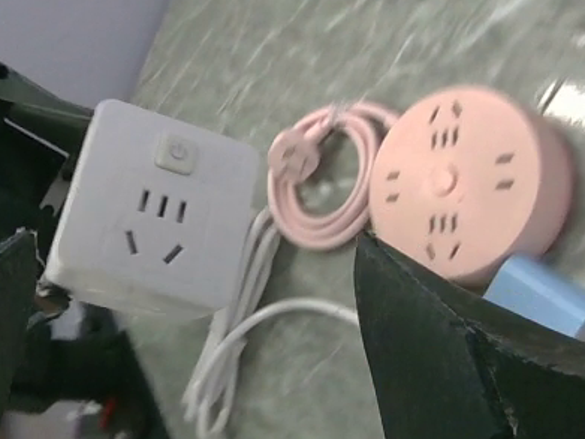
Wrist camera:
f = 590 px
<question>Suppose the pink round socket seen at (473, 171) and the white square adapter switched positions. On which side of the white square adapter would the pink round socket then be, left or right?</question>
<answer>left</answer>
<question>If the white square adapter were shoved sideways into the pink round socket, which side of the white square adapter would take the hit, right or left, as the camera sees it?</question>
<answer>right</answer>
